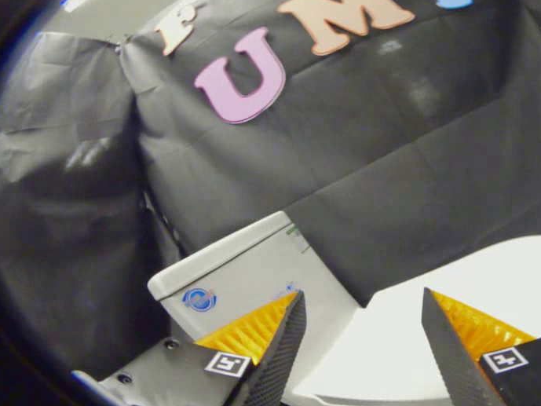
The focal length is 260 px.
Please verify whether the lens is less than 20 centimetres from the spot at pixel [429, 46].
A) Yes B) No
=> B
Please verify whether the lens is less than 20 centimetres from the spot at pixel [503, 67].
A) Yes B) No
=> B
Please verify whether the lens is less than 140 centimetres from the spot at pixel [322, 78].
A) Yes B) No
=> A
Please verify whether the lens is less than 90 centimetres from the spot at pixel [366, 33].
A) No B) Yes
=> B
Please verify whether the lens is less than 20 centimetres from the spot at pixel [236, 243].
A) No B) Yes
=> A
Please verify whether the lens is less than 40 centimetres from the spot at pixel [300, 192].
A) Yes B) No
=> B
